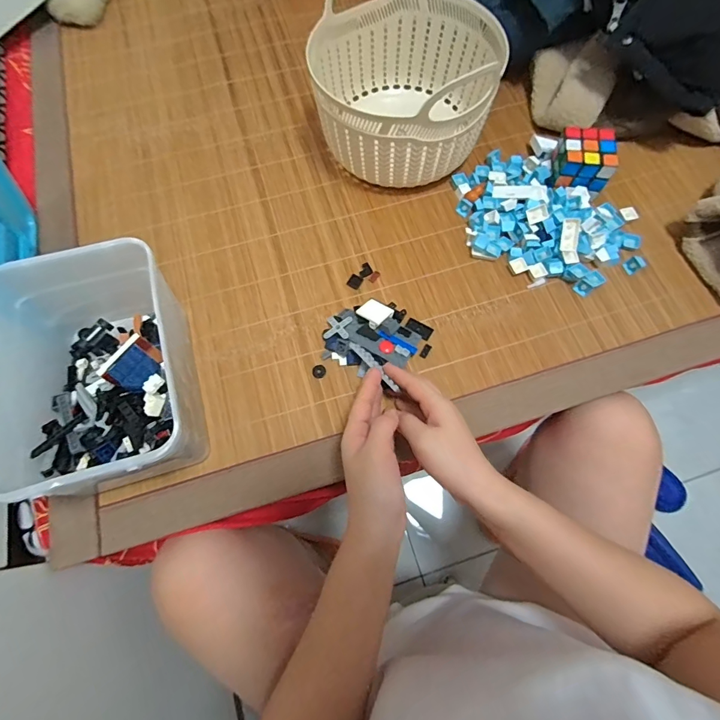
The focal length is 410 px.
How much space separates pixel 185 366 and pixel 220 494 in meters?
0.137

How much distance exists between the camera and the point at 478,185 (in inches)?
21.01

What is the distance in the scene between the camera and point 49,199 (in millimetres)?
547

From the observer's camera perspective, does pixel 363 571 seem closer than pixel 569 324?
Yes

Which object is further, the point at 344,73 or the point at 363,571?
the point at 344,73

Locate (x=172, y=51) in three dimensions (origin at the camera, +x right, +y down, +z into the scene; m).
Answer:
(-0.302, -0.497, 0.656)

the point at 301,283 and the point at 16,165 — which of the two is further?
the point at 16,165

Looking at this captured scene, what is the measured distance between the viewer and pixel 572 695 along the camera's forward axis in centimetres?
23.8

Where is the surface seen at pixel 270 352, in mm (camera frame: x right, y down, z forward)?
(-104, -9, 474)

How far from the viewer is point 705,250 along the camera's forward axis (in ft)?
1.580

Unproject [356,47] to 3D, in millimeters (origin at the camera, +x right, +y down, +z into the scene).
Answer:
(-4, -426, 555)

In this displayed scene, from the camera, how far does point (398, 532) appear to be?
13.40 inches

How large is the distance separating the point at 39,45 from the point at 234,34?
1.046 feet

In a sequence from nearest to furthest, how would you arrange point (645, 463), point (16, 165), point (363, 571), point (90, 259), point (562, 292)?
point (363, 571) < point (90, 259) < point (645, 463) < point (562, 292) < point (16, 165)

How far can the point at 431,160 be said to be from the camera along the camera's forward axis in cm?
49.3

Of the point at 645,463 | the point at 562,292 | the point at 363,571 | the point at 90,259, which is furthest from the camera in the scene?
the point at 562,292

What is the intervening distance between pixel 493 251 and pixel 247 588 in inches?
18.64

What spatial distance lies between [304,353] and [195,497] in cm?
19.0

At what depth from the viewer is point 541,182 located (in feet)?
1.765

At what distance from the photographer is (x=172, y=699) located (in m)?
0.520

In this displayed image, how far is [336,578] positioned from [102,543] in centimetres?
24.7

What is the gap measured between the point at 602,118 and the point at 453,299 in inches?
13.74
